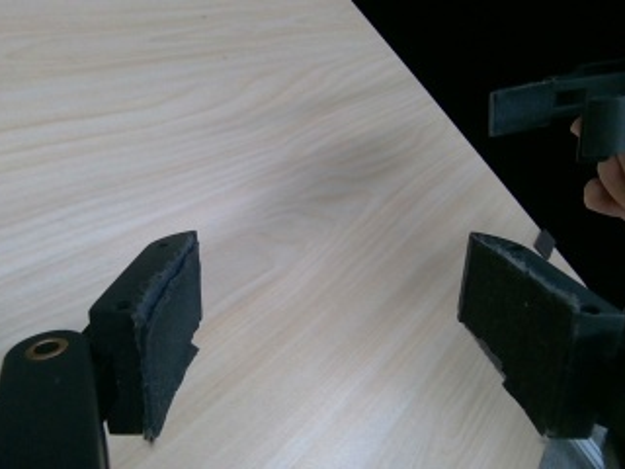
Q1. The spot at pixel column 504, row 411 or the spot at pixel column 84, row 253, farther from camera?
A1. the spot at pixel column 504, row 411

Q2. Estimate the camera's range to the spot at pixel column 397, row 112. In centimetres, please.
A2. 44.8 cm

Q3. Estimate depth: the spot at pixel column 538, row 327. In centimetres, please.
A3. 6.8 cm

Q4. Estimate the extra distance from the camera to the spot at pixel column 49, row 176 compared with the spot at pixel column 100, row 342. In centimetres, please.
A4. 15.5 cm

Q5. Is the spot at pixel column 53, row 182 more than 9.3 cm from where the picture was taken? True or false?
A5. true

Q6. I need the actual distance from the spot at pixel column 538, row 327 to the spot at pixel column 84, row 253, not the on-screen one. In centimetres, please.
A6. 20.9 cm

